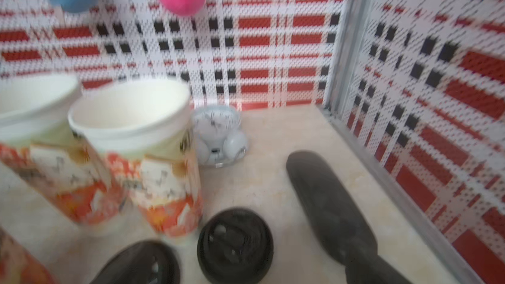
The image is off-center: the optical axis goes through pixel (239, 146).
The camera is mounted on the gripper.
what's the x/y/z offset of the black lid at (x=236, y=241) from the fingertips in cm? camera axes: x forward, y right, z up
(13.9, -1.1, -5.5)
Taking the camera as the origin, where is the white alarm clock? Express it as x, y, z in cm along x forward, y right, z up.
(33.6, -3.8, -0.3)
